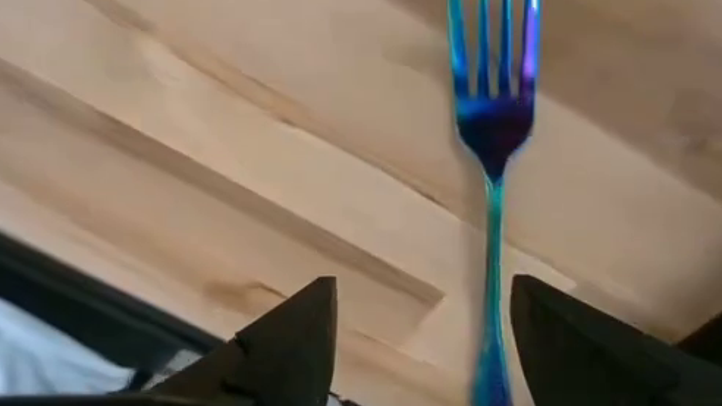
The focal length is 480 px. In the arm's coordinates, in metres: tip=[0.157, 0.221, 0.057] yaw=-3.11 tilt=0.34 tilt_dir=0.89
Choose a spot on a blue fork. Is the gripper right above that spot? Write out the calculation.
Blue fork: at (495, 169)
Going straight down, the gripper lands at: (460, 150)
Error right in the picture ≈ 0.013 m
Error up in the picture ≈ -0.006 m
Picture right, in the arm's axes = (cos(yaw), sin(yaw)) = (cos(-3.11), sin(-3.11)) = (-1.000, -0.032)
Picture up, in the arm's axes = (-sin(yaw), cos(yaw)) = (0.032, -1.000)
Move = error right × picture right + error up × picture up = 0.013 × (-1.000, -0.032) + (-0.006) × (0.032, -1.000) = (-0.013, 0.006) m
New position = tip + move = (0.157, 0.221) + (-0.013, 0.006) = (0.144, 0.227) m
Distance to move = √((-0.013)² + 0.006²) = 0.014 m
Lined up (within 0.02 m)? 0.014 < 0.02, so yes
